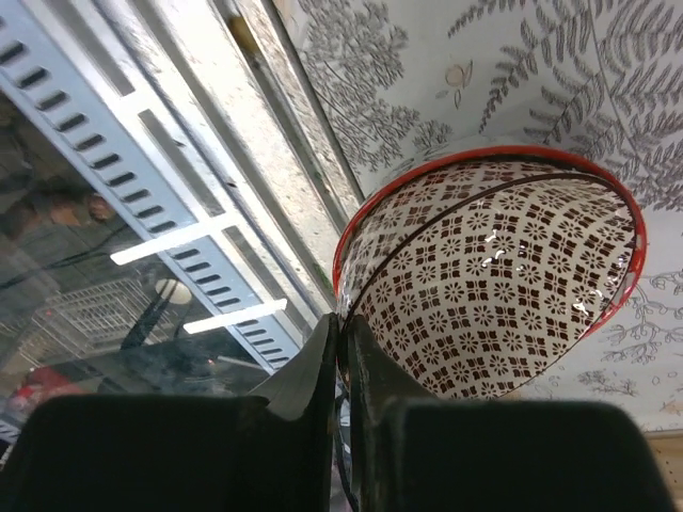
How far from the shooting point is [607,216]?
15.5 cm

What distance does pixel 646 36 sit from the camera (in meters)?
0.155

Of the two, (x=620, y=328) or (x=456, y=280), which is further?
(x=620, y=328)

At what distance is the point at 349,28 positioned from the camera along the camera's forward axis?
161 mm

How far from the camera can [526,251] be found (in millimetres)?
185

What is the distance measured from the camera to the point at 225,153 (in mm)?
202

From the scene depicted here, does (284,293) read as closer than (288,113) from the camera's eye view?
No

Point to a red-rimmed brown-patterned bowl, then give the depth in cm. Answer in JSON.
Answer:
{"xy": [502, 288], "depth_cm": 19.3}

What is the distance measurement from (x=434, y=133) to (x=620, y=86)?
0.075 m

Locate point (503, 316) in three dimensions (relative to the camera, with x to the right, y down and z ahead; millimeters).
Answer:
(73, 26, 193)

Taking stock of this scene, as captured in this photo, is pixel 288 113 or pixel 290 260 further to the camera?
pixel 290 260

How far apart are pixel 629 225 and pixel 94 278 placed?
29.3cm

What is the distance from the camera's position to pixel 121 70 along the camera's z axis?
17.8 centimetres

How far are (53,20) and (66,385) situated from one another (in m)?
0.314

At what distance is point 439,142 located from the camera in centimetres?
19.0

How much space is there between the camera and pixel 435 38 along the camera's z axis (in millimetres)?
162

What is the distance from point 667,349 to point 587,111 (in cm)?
19.3

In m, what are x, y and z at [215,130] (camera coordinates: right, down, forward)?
(-0.061, -0.061, 0.194)
